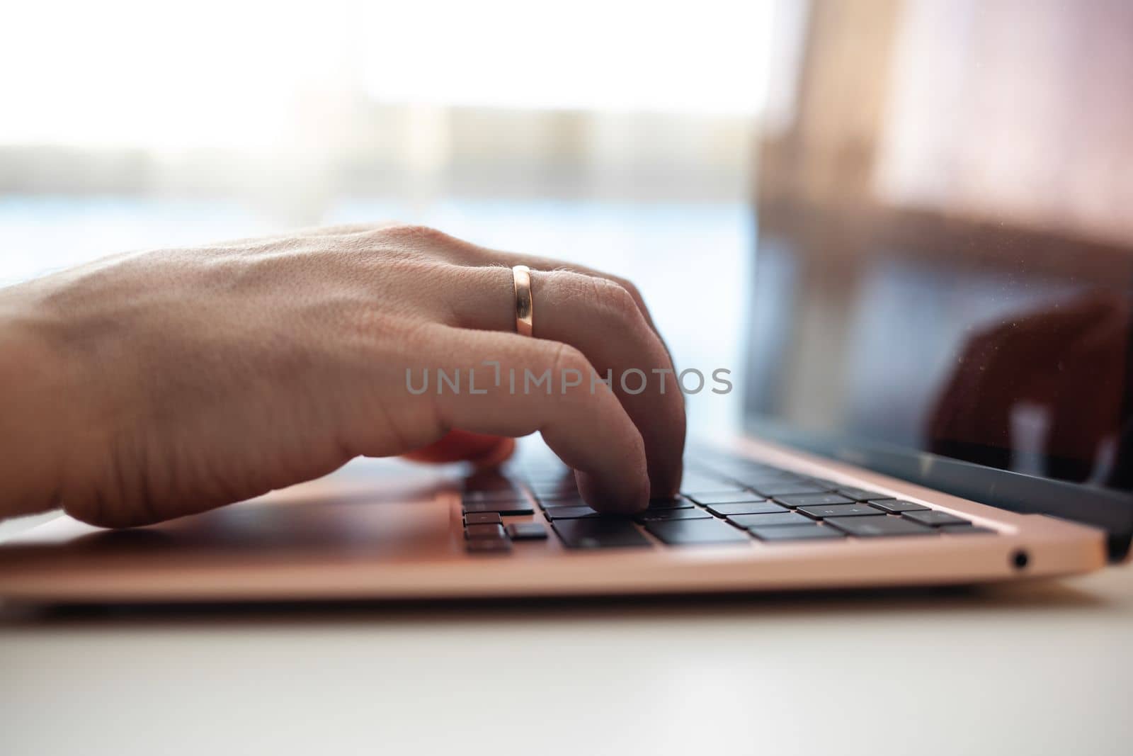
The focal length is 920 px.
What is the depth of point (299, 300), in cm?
18.6
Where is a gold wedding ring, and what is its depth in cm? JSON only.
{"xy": [522, 300], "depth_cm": 19.2}
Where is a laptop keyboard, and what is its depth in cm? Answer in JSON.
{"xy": [692, 512], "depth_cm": 18.6}
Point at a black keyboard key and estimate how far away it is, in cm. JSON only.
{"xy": [696, 532], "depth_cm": 16.6}
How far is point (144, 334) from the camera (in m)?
0.175
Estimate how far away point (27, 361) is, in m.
0.167
